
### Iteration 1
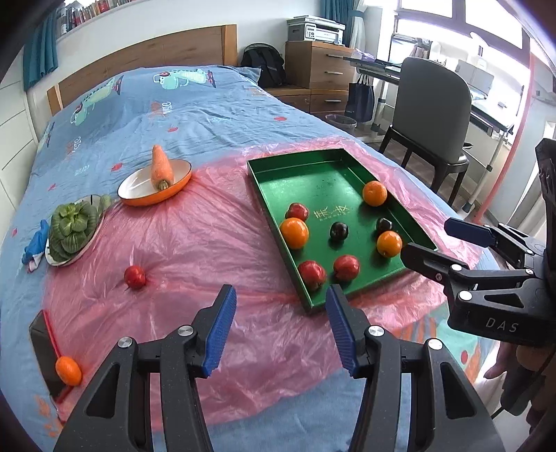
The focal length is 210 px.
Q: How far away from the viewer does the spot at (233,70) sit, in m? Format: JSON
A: {"estimate_m": 1.103}

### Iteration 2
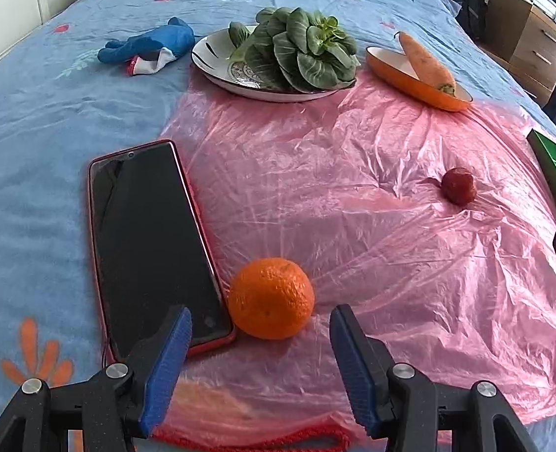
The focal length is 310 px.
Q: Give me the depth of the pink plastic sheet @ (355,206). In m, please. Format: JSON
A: {"estimate_m": 0.211}

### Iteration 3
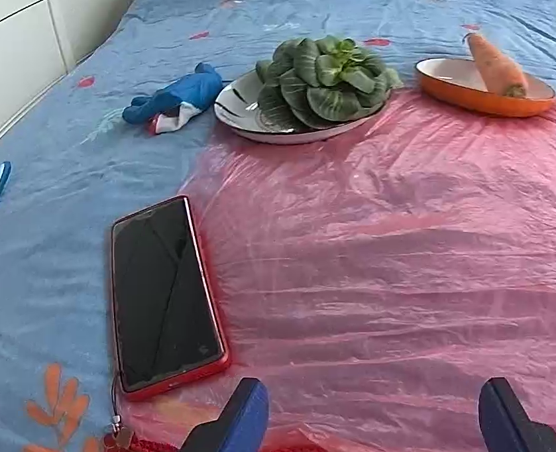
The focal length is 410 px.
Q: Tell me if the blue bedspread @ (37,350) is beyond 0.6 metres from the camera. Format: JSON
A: {"estimate": false}
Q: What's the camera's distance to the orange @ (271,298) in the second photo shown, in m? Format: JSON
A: {"estimate_m": 0.146}

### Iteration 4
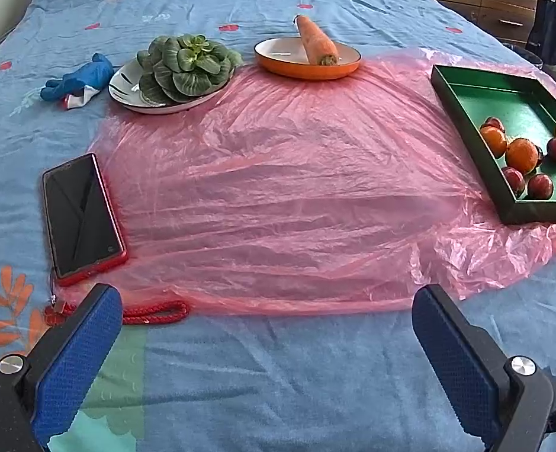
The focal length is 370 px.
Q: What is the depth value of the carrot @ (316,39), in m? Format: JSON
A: {"estimate_m": 0.517}
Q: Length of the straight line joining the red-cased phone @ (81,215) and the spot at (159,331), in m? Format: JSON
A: {"estimate_m": 0.157}
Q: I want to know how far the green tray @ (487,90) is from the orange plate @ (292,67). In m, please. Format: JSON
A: {"estimate_m": 0.332}
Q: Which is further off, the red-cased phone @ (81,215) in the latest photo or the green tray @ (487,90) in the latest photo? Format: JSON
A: {"estimate": "green tray"}
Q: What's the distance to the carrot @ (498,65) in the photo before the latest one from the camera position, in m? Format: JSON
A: {"estimate_m": 0.400}
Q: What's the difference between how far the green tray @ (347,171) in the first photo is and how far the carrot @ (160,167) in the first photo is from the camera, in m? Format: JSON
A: {"estimate_m": 0.061}
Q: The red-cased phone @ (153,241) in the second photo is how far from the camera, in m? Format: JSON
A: {"estimate_m": 0.178}
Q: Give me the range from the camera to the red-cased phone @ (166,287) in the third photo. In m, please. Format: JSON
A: {"estimate_m": 0.273}
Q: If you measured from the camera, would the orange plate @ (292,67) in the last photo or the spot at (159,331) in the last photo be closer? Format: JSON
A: {"estimate": "spot at (159,331) in the last photo"}
